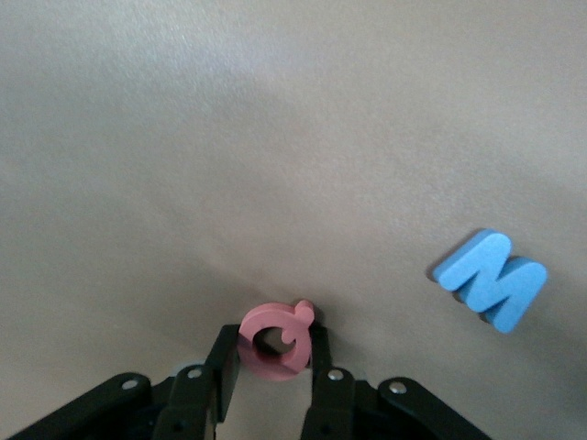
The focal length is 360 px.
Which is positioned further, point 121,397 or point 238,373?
point 238,373

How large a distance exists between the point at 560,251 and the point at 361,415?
0.355ft

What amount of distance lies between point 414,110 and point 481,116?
0.087ft

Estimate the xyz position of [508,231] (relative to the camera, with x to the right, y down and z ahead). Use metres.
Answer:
(0.087, 0.003, 0.145)

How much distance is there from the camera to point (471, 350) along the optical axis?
154mm

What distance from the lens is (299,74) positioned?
0.449 feet

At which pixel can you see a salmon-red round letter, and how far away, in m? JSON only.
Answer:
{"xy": [273, 339], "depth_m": 0.155}

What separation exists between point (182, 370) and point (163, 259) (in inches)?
1.97

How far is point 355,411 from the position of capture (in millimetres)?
101

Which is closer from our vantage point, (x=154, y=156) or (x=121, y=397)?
(x=121, y=397)

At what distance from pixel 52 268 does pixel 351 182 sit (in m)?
0.134

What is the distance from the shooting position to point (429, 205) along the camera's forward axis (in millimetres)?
144

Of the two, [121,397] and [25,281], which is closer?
[121,397]

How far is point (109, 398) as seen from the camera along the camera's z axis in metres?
0.102

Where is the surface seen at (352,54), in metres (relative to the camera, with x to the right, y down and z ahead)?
(0.022, -0.065, 0.135)

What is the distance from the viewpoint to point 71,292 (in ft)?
0.509

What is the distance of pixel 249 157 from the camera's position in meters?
0.143

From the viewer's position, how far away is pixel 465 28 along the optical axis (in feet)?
0.434
